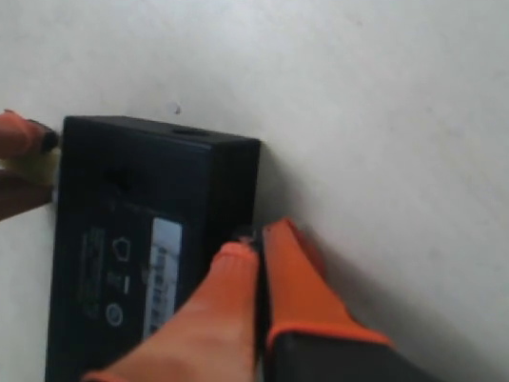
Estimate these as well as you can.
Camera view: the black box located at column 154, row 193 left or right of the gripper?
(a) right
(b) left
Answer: b
